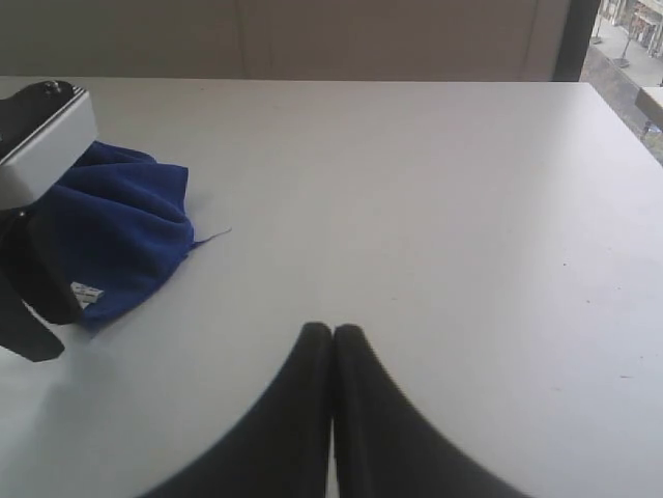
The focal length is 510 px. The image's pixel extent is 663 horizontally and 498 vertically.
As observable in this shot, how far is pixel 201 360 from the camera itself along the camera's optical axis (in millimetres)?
319

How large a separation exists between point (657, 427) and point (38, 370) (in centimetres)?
35.5

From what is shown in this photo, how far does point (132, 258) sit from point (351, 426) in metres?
0.323

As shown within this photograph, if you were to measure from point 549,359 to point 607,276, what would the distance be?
0.335 ft

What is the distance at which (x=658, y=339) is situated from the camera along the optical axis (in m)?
0.325

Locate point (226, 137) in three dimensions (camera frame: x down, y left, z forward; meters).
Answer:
(-0.101, 0.118, 0.582)

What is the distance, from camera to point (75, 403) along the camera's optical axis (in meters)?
0.296

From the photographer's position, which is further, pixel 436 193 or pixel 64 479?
pixel 436 193

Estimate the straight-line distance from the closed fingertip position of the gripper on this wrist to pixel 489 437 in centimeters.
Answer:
19.0

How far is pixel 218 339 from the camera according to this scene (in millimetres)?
332

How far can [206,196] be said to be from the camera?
0.478 metres

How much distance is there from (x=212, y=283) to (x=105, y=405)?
4.36 inches

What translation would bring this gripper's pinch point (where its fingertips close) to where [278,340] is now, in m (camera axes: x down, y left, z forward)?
(0.042, 0.033, 0.210)

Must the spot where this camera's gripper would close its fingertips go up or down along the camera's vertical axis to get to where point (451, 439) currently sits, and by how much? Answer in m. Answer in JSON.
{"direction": "down", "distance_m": 0.080}

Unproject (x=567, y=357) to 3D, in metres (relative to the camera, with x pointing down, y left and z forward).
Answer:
(0.080, -0.145, 0.314)

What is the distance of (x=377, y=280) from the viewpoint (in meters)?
0.376

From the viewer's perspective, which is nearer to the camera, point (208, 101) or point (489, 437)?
point (489, 437)

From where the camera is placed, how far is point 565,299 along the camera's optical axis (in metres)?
0.356

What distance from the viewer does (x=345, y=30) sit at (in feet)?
2.788

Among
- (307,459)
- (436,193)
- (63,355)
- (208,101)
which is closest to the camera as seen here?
(307,459)

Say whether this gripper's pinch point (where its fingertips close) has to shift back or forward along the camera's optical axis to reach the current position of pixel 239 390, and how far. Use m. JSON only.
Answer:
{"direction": "forward", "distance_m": 0.179}

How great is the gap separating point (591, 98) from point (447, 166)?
26.8 cm

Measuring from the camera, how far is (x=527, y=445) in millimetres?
267

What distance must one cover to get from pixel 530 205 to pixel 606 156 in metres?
0.135

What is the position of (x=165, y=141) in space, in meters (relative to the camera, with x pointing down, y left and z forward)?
(-0.095, 0.185, 0.575)

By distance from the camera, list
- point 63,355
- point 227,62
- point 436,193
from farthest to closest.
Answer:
point 227,62, point 436,193, point 63,355

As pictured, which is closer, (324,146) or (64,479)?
(64,479)
